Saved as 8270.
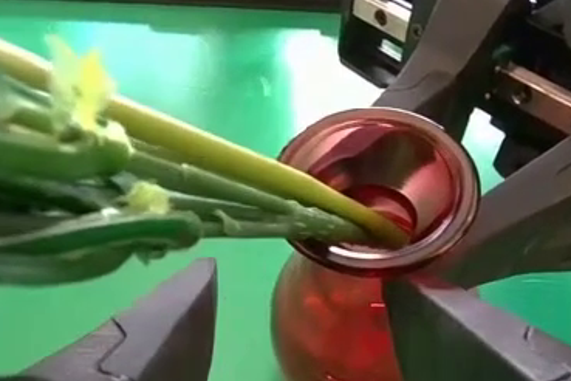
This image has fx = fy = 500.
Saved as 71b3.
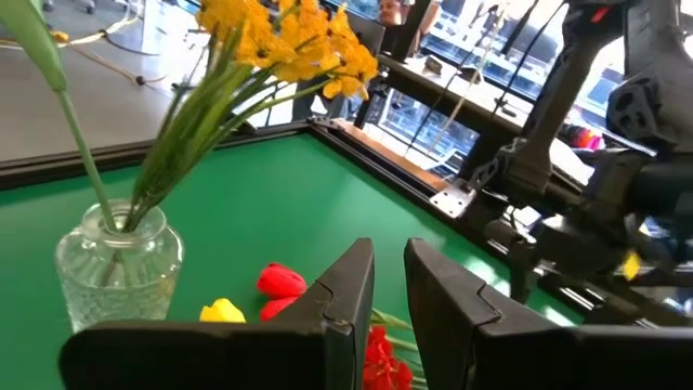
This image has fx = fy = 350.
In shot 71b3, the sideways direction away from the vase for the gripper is right.
